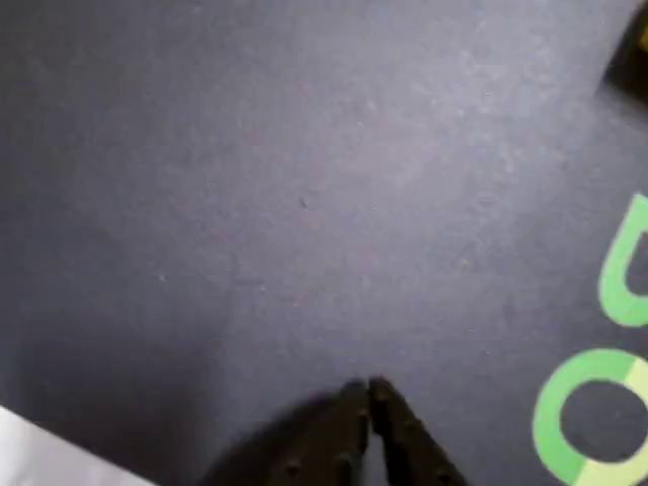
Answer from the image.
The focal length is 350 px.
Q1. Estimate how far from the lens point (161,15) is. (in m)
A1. Estimated at 0.088 m.

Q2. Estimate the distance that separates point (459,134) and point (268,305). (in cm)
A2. approx 6.7 cm

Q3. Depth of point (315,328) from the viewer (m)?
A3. 0.092 m from the camera.

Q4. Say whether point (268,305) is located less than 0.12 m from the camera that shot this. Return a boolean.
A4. true

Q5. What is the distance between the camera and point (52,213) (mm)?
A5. I'd estimate 88 mm.

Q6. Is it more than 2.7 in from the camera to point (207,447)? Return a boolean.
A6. true

